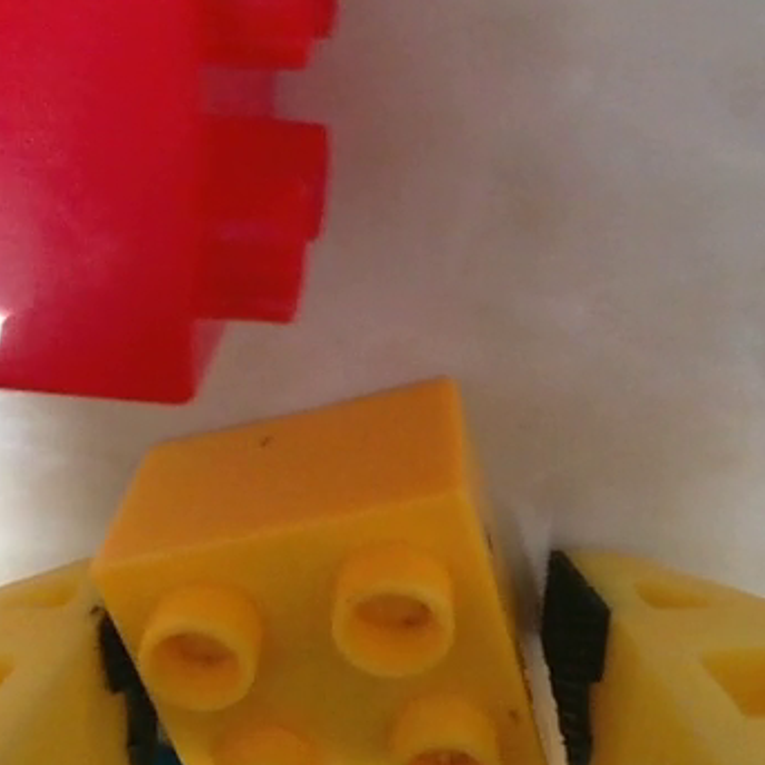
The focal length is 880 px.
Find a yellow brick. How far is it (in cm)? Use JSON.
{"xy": [297, 576], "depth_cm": 7.1}
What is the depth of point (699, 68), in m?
0.073
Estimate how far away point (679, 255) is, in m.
0.079
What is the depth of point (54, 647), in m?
0.069
